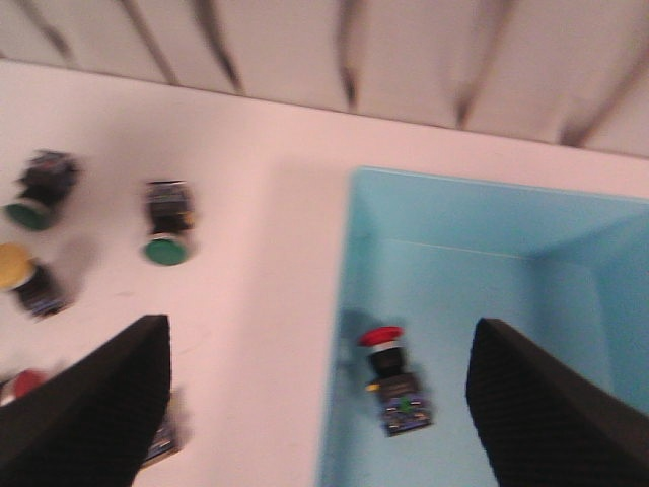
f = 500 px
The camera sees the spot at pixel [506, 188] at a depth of 0.378 m.
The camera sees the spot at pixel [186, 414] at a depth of 0.404 m.
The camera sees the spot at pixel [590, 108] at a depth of 0.477 m.
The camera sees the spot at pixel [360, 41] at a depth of 0.450 m.
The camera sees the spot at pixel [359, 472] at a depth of 0.384 m.
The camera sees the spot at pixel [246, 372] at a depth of 0.419 m.
